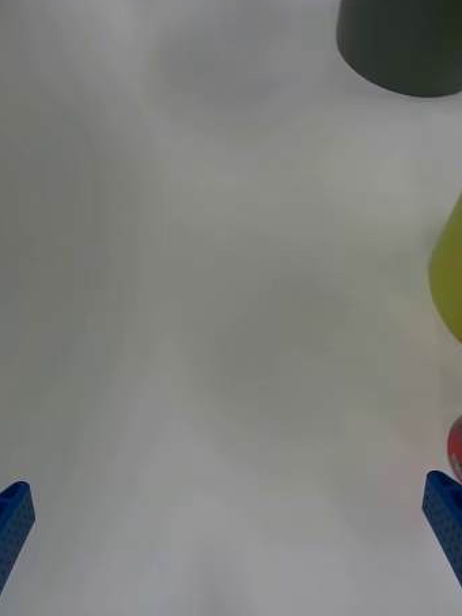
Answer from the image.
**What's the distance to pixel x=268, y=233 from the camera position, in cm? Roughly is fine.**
45 cm.

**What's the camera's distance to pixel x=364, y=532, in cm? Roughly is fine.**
33 cm.

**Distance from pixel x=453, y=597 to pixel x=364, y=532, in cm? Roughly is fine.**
6 cm.

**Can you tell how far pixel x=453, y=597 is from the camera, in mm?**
312 mm.

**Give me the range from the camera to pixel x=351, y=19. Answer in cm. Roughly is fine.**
53 cm.

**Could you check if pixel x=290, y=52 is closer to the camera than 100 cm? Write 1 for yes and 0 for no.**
1

